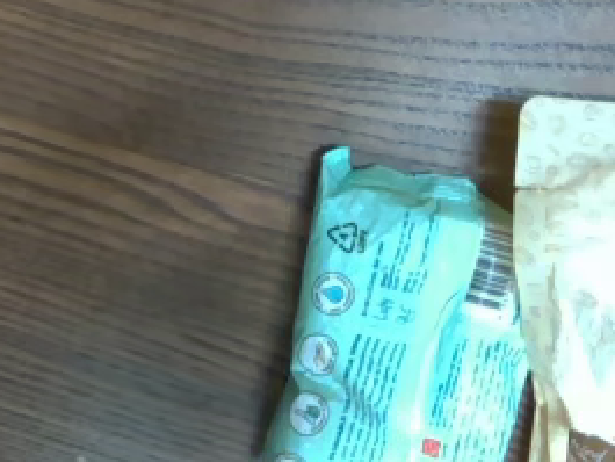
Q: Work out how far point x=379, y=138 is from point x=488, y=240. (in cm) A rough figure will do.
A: I get 5 centimetres.
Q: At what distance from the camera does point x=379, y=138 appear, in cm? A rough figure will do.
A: About 25 centimetres from the camera.
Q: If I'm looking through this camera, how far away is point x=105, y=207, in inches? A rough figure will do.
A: It's 10 inches away.
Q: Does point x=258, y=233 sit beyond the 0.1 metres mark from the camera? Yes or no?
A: yes
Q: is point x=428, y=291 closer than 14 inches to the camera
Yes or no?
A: yes
